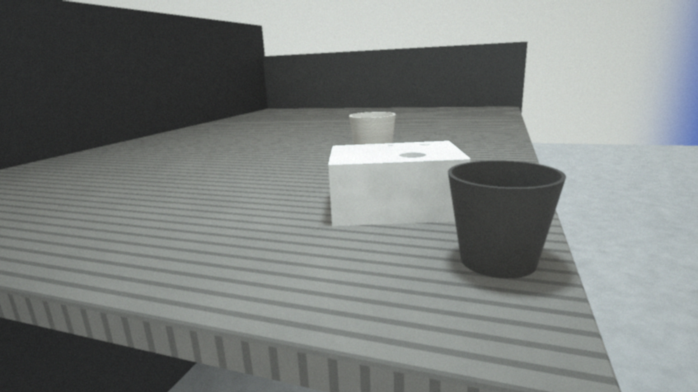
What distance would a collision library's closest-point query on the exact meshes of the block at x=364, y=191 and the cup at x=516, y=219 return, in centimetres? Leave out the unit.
5
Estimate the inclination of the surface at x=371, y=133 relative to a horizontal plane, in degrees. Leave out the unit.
83
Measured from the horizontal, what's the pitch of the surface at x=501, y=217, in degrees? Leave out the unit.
80
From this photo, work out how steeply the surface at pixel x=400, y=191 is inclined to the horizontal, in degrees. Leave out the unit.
90
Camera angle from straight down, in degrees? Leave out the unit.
72
